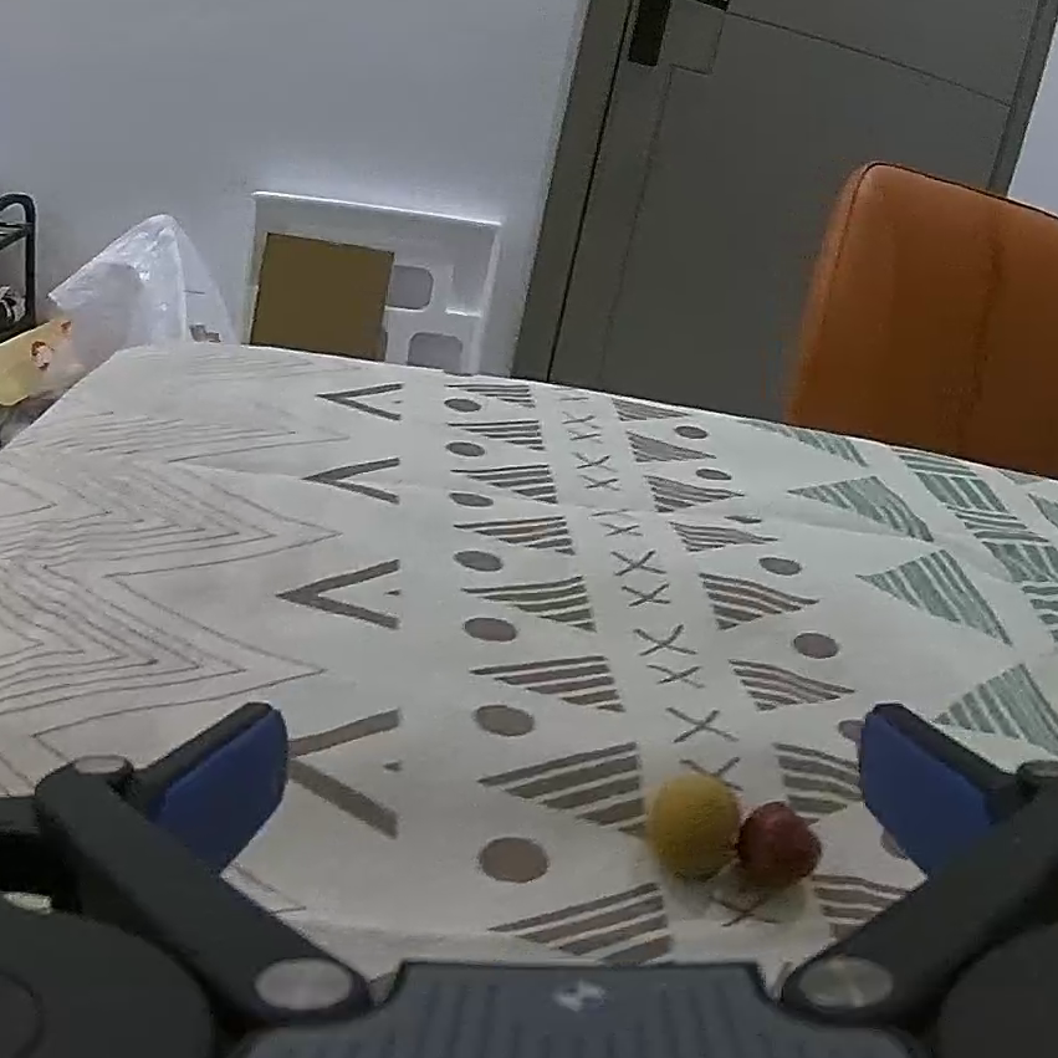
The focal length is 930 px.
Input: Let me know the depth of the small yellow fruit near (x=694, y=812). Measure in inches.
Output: ~9.4 inches
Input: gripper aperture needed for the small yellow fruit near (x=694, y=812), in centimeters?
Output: ~2.5 centimeters
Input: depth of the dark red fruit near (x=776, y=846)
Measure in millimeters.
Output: ~234 millimeters
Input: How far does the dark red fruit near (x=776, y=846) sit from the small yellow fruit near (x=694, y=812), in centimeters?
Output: ~2.5 centimeters
